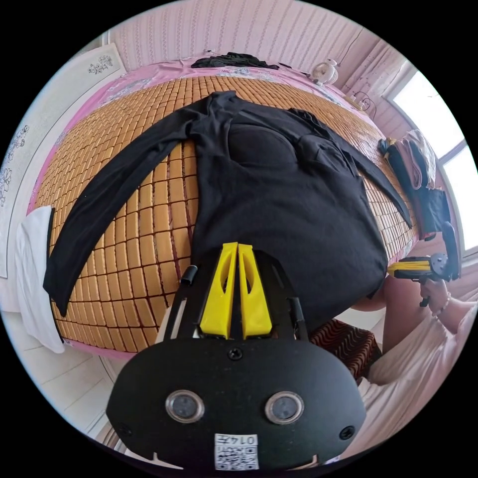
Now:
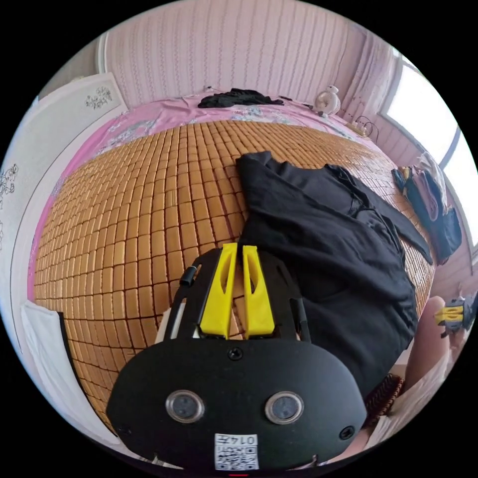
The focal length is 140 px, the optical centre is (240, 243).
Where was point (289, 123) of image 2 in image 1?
[271, 81]
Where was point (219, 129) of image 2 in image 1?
[201, 81]
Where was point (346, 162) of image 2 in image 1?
[317, 112]
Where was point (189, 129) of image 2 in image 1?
[176, 83]
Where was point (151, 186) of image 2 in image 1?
[138, 117]
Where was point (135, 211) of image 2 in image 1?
[124, 130]
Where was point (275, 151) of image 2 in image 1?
[241, 94]
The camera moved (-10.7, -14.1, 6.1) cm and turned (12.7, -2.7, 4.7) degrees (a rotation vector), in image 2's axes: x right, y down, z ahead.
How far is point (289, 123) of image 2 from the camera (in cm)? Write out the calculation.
Same point in image 1: (271, 81)
Lens distortion: too large to triangulate
Depth by eye ≈ 45.8 cm
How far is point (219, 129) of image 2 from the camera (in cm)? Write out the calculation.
Same point in image 1: (201, 81)
Lens distortion: too large to triangulate
Depth by eye ≈ 35.2 cm
